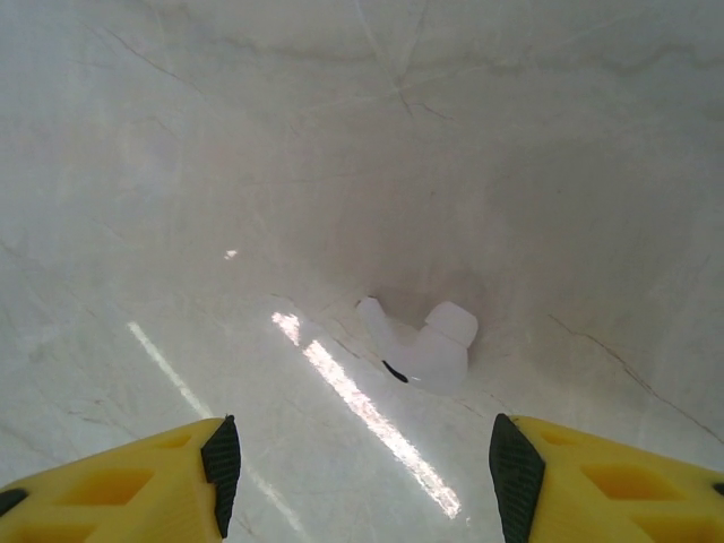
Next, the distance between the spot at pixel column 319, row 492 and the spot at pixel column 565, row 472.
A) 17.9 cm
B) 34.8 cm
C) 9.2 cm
C) 9.2 cm
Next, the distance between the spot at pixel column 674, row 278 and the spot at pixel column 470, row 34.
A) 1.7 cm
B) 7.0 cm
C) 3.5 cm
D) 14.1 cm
B) 7.0 cm
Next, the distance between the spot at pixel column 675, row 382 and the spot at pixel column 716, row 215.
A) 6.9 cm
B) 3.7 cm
B) 3.7 cm
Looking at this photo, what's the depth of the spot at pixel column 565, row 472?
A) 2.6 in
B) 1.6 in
A) 2.6 in
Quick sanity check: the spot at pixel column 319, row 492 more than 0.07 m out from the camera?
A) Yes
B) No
A) Yes
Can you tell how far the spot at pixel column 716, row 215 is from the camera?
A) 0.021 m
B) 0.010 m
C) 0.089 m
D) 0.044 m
C) 0.089 m
